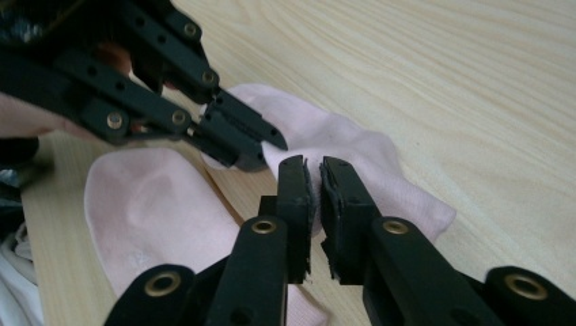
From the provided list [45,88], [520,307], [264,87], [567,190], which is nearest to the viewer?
[520,307]

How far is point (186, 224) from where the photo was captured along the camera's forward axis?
0.183 meters

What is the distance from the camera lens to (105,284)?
0.181m

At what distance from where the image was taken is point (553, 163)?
0.152 metres

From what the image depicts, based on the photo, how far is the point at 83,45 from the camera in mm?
119

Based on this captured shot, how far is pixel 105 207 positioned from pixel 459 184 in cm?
21.3

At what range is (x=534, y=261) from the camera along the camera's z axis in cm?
13.6

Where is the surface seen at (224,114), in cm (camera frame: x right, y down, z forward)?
(-2.9, -2.3, 13.8)

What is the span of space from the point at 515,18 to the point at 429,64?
0.066 meters

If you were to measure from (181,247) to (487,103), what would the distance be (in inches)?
8.04

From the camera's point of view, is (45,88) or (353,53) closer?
(45,88)

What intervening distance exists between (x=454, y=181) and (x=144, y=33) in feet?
0.555

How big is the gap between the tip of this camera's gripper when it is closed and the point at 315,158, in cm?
1.1

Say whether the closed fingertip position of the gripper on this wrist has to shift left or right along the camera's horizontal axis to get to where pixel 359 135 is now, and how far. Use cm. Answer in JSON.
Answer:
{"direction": "right", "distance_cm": 3.2}

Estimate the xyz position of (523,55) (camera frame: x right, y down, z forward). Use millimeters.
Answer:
(149, -69, 184)

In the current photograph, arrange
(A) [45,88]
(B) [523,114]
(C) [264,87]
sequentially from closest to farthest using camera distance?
(A) [45,88], (B) [523,114], (C) [264,87]

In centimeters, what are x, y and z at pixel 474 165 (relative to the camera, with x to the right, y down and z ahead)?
(10.3, 0.1, 16.1)

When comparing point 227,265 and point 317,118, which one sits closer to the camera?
point 227,265

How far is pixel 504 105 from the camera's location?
0.173 m

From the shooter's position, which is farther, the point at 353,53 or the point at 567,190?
the point at 353,53

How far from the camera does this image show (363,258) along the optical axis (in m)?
0.076

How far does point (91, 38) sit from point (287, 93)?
0.120 m

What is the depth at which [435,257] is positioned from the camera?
0.059 meters

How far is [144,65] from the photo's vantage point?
5.64 inches

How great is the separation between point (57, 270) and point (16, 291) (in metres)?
0.089

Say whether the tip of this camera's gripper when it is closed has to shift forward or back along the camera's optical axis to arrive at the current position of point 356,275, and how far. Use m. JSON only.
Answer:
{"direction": "back", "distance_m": 0.034}

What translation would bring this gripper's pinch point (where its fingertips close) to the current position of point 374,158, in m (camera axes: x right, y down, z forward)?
(0.035, -0.011, 0.035)
